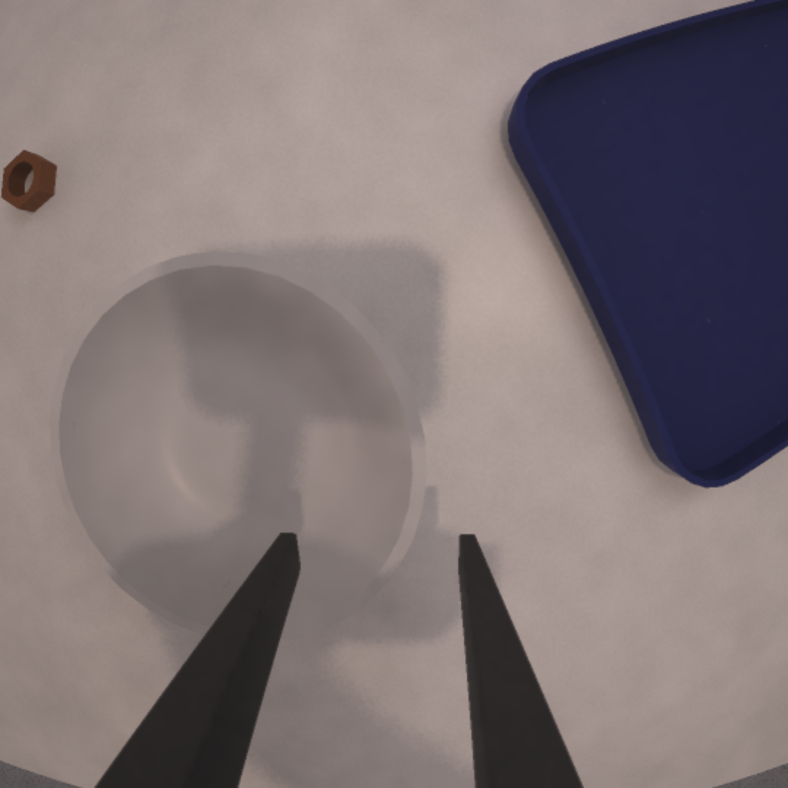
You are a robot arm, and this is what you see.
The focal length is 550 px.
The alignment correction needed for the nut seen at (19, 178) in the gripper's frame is 11.5 cm left and 8.9 cm up.
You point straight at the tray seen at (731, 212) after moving 9.6 cm right and 7.4 cm up.
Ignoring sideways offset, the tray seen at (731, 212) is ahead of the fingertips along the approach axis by 4.5 cm.
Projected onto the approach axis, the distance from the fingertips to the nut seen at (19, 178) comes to 4.5 cm.
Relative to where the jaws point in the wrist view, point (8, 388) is 2.3 cm up.
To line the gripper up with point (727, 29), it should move 10.2 cm right and 13.3 cm up.
